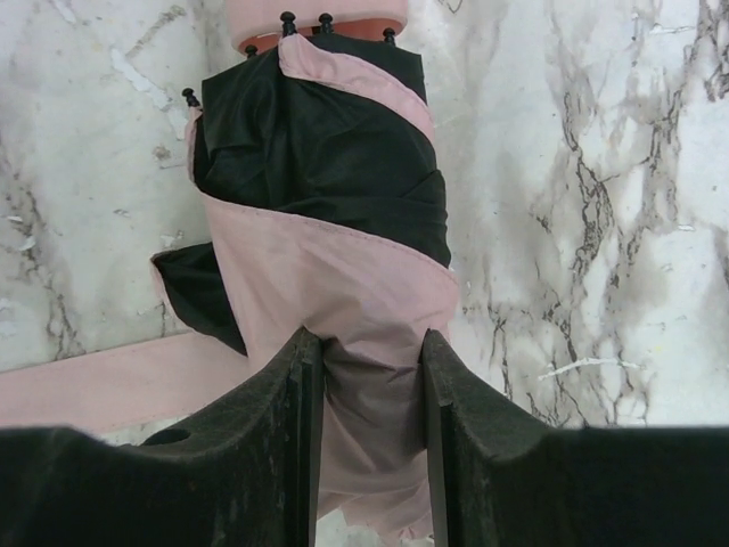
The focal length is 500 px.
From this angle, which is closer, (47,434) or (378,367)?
(47,434)

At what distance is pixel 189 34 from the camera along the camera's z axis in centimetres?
17.7

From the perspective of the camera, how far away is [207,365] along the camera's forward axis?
0.612 ft

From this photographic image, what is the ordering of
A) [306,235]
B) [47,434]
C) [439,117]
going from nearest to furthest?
[47,434]
[306,235]
[439,117]

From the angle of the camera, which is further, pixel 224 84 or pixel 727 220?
pixel 727 220

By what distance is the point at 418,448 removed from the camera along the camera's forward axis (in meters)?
0.137

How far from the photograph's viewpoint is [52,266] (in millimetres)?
183

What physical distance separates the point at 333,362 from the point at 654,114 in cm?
15.2

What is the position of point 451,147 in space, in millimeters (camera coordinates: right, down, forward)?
(32, -46, 180)

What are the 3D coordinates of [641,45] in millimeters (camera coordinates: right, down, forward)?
(103, -85, 177)

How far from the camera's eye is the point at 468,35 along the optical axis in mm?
177

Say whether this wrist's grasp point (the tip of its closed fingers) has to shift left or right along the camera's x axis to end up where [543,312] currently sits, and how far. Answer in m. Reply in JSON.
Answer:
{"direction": "right", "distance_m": 0.065}

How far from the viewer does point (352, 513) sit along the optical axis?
5.83 inches

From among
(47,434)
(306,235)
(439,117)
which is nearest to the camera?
(47,434)

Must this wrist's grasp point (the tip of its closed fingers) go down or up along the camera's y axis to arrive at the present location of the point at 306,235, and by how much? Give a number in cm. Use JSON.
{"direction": "up", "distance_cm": 2.9}

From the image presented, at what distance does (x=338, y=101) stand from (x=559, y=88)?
0.098 meters

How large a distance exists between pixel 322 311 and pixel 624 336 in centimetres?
12.6

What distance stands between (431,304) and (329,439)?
4.6 cm

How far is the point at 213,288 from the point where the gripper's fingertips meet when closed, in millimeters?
54

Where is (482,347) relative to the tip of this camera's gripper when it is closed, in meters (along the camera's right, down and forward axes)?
(0.042, 0.008, 0.037)

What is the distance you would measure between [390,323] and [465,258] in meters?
0.066

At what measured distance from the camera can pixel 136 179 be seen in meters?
0.181

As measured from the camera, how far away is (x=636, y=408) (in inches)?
7.44

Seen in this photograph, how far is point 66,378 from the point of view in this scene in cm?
18.7

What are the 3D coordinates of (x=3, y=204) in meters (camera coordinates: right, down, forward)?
(-0.128, -0.024, 0.181)

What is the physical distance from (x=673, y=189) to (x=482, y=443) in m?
0.166

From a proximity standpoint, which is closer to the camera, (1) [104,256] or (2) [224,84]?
(2) [224,84]
